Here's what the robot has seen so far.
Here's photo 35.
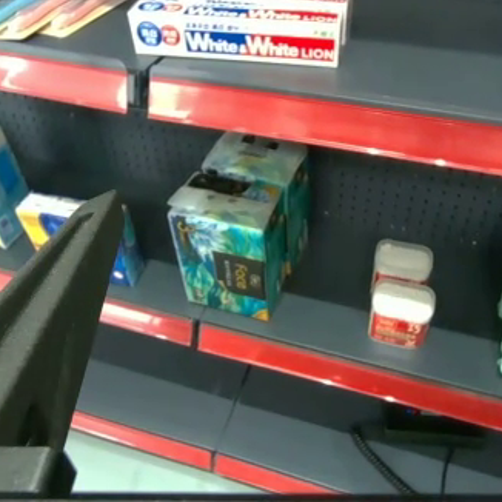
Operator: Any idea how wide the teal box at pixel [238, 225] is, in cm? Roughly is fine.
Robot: 14 cm
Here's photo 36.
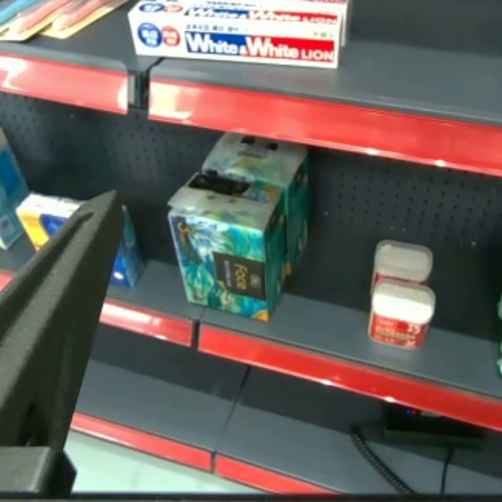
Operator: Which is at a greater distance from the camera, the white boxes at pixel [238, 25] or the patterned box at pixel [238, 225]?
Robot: The patterned box
